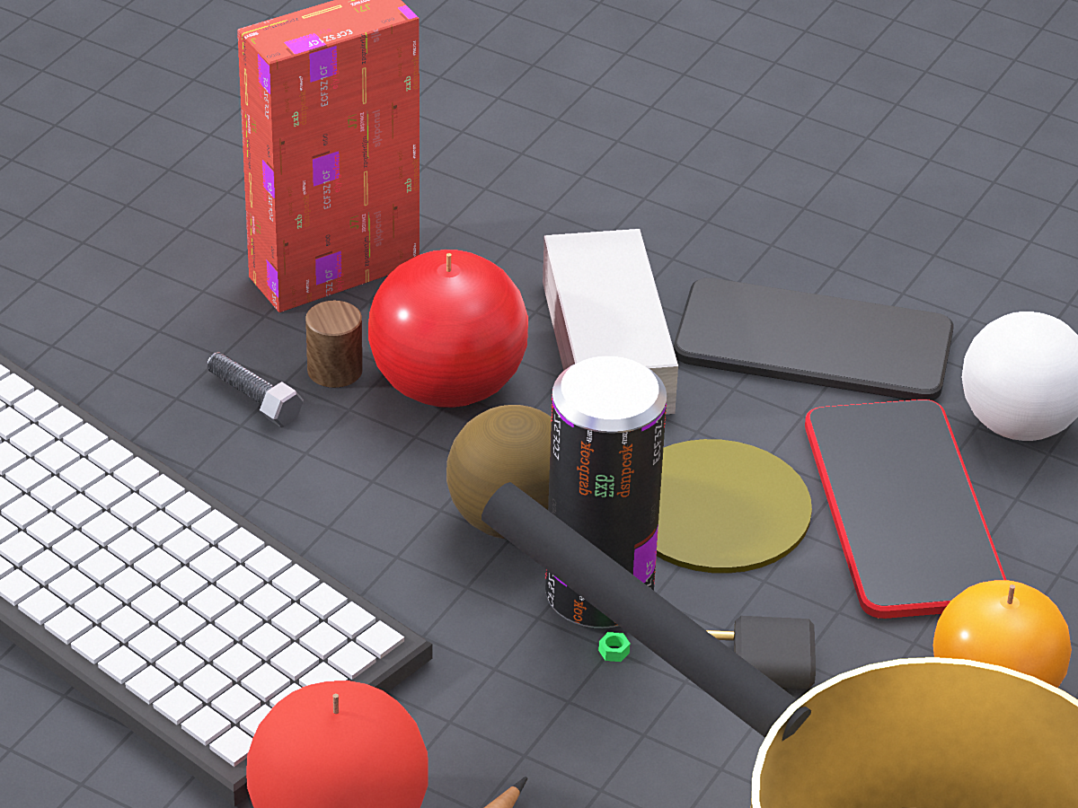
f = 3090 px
the point at column 374, row 162 camera depth (m): 1.6
the cylinder at pixel column 334, row 344 z-depth (m): 1.6
depth of the bolt at pixel column 269, row 396 (m): 1.6
the can at pixel column 606, row 469 z distance from camera (m): 1.4
proximity winner the point at column 587, row 47 vs the point at column 257, row 631: point at column 257, row 631
lens-to-phone at pixel column 901, row 505 distance (m): 1.6
the point at column 1051, row 739 depth (m): 1.4
lens-to-point at column 338, row 128 distance (m): 1.6
